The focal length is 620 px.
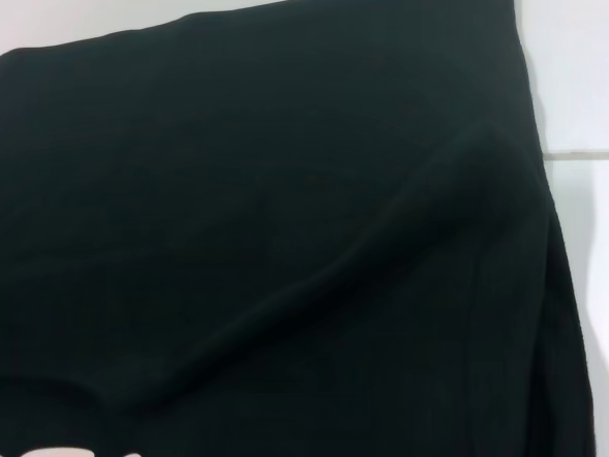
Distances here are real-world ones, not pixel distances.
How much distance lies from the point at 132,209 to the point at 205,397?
140mm

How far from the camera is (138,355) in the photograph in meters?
0.275

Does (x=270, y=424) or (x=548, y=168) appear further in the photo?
(x=548, y=168)

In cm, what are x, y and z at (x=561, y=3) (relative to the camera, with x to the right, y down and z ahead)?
(16.7, -14.6, 40.8)

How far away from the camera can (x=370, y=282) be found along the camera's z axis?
0.879ft

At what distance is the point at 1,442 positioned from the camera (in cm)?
26.3

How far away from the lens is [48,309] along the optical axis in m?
0.314

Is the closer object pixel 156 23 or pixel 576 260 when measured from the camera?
pixel 576 260

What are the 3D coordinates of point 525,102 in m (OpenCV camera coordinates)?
(0.118, -0.067, 0.336)

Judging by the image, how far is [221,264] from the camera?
30.5 cm

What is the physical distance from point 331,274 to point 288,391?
52 mm

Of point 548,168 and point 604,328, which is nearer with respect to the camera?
point 604,328

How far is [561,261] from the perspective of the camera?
0.823 ft

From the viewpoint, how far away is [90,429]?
256mm

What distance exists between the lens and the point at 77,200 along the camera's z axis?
14.66 inches

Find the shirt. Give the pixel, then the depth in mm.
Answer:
(234, 184), 344 mm

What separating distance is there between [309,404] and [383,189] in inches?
4.69

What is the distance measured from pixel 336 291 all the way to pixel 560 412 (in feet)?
0.319
